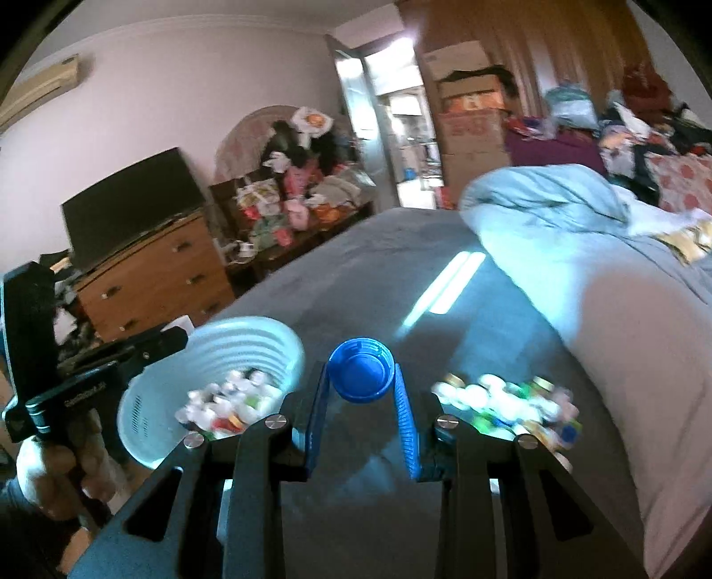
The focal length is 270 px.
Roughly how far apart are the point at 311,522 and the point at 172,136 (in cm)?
198.7

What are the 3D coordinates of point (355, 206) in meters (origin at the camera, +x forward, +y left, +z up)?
(1.981, 0.000, 0.707)

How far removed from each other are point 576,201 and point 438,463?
0.951m

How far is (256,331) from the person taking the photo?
49.4 cm

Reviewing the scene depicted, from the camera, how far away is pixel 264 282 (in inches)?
35.95

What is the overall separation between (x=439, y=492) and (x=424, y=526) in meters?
0.050

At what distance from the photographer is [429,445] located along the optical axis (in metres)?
0.071

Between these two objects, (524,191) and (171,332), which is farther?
(524,191)

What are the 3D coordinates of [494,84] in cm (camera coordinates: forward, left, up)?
(105.7, -80.8, 125.8)

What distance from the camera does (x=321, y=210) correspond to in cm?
178.2

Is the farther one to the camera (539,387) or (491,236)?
(491,236)

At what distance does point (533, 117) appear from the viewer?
1093 millimetres

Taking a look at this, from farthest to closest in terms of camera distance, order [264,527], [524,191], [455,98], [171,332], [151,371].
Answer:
[455,98], [524,191], [151,371], [171,332], [264,527]

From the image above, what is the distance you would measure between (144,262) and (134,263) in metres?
0.057

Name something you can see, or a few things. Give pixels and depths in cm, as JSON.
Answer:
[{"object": "wooden dresser", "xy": [156, 285], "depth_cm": 105.4}, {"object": "basket", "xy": [263, 348], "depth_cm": 49.6}, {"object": "blue bottle cap", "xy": [362, 375], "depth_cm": 11.9}]

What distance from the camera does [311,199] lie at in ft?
5.742

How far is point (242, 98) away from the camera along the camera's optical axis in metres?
1.506

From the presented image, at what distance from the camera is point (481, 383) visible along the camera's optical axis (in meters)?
0.390
